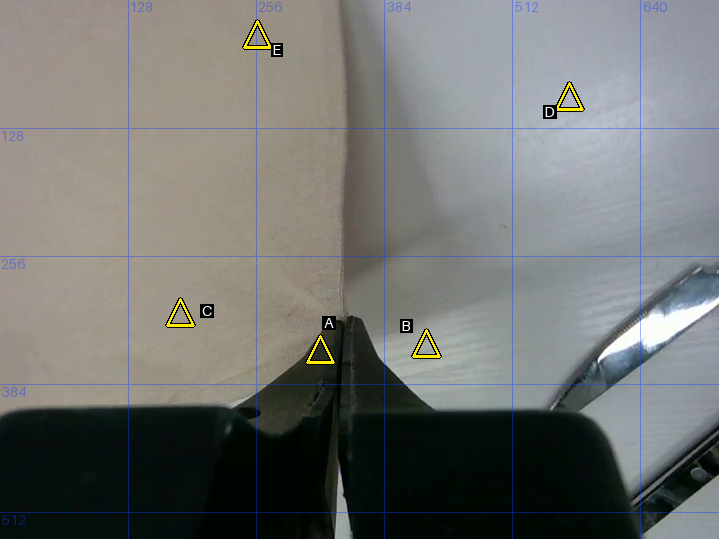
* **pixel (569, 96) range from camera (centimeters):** 20
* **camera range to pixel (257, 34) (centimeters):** 22
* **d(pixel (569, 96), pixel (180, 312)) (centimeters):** 25
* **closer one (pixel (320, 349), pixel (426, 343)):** pixel (320, 349)
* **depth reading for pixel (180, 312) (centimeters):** 29
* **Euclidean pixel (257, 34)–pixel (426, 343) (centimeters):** 18
